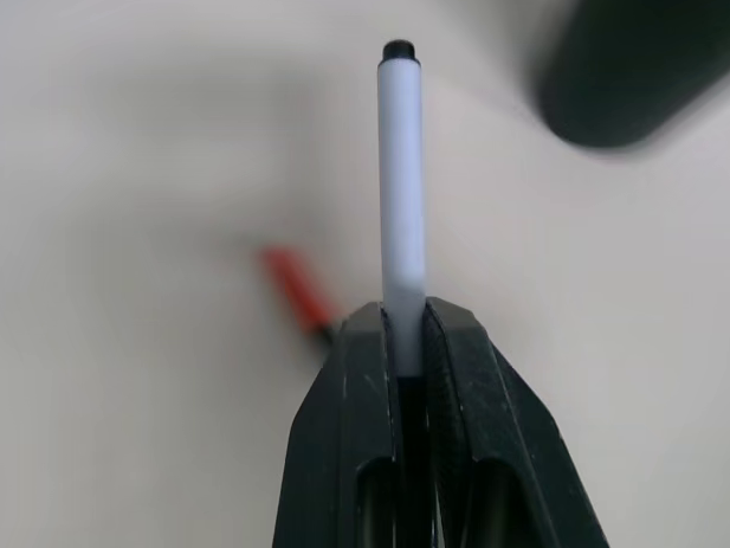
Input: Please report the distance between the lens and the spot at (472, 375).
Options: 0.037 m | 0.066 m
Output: 0.066 m
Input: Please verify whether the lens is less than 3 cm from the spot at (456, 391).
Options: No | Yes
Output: No
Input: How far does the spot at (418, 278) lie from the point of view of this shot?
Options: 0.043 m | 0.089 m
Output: 0.089 m
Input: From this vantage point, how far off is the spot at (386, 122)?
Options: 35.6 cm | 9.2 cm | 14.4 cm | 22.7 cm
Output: 9.2 cm
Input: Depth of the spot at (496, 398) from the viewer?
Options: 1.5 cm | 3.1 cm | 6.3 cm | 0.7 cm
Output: 6.3 cm
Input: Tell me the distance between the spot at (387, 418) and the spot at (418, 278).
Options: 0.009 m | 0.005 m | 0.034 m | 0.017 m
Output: 0.034 m
